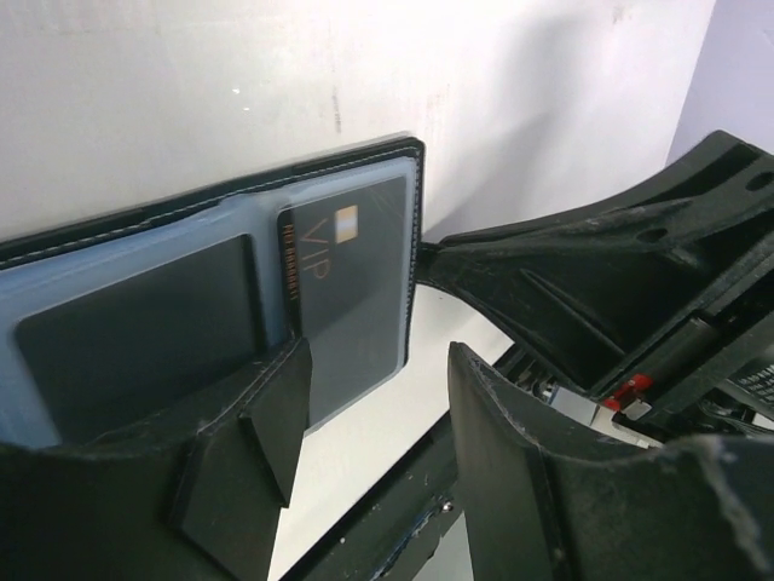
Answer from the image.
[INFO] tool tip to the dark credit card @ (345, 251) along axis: 2.4 cm
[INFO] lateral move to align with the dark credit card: left: 1.1 cm
